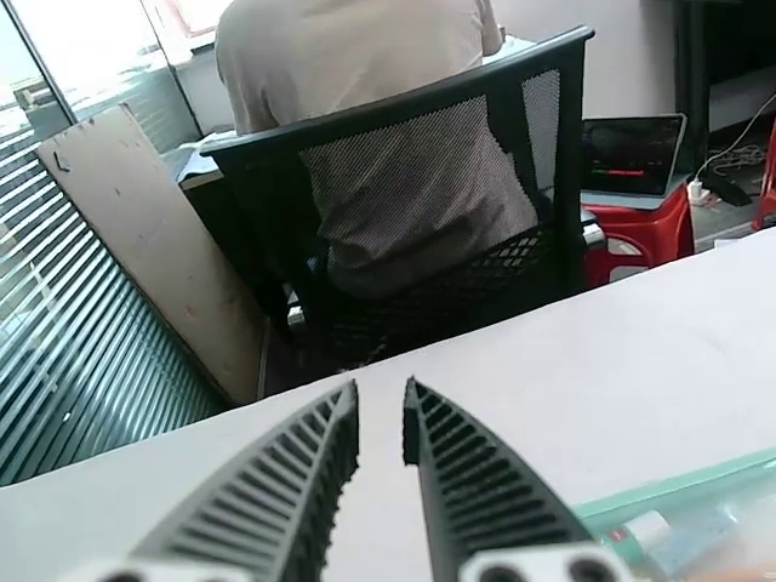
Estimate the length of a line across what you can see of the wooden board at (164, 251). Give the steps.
Actual span ≈ 70.1 cm
Endpoints: (77, 125), (257, 385)
Span in pixels = √((257 - 77)² + (385 - 125)²) = 316 px
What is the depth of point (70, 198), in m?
0.960
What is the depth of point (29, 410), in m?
0.759
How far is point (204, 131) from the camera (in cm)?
195.2
